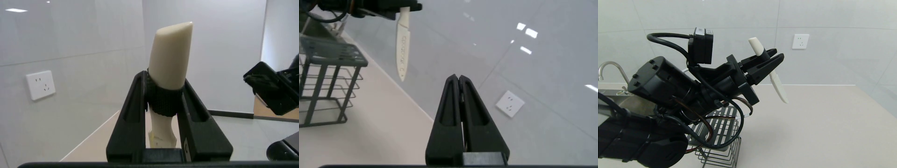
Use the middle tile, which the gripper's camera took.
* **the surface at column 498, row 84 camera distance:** 64.2 centimetres.
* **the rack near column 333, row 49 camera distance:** 36.6 centimetres.
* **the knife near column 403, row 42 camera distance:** 29.7 centimetres.
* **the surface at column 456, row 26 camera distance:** 74.7 centimetres.
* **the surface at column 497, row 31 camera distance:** 64.7 centimetres.
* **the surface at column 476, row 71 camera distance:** 69.2 centimetres.
